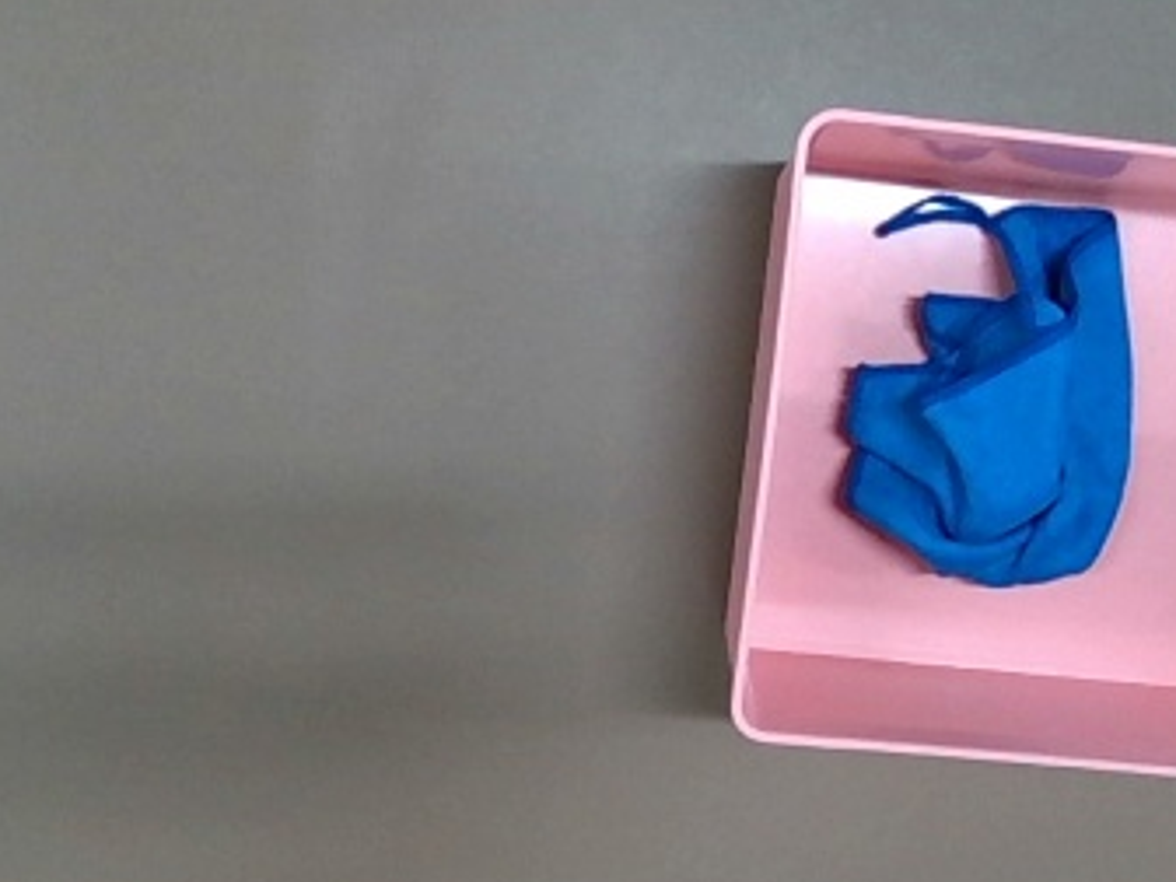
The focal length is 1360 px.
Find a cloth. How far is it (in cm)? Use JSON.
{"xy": [999, 435], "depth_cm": 56.8}
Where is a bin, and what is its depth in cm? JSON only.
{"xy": [1114, 715], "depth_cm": 58.8}
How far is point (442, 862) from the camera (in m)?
0.65
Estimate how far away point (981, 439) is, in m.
0.57
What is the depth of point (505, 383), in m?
0.61
